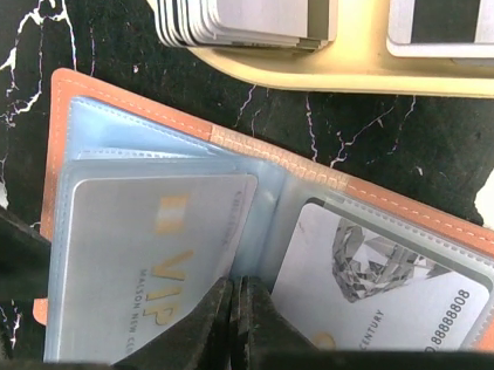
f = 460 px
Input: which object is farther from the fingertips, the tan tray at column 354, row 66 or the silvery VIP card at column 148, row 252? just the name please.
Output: tan tray
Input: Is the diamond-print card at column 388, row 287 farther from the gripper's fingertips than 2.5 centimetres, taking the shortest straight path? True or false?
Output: True
